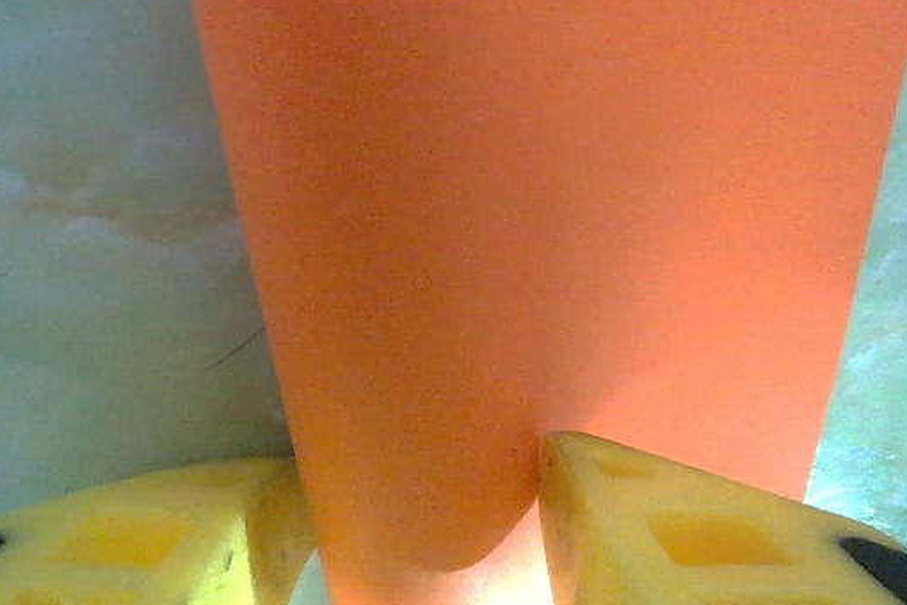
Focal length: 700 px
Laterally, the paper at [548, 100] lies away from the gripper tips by 0.015 m right.
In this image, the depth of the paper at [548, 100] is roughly 0.077 m.
